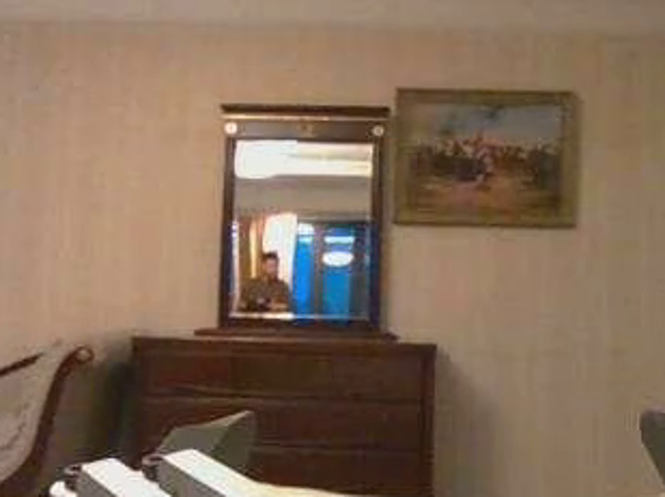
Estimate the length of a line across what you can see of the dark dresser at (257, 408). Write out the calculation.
Actual span ≈ 109.6 cm
Endpoints: (132, 401), (431, 419)
Span in the image = √((431 − 132)² + (419 − 401)²) = 300 px
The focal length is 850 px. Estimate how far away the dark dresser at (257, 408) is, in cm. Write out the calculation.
Depth = focal length × actual span / span in the image = 850 × 109.6 / 300 = 310.5 cm
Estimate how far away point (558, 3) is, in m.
3.697
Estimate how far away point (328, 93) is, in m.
3.658
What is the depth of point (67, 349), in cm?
290.6
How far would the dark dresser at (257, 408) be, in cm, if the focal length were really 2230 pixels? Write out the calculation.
Depth = focal length × actual span / span in the image = 2230 × 109.6 / 300 = 814.7 cm
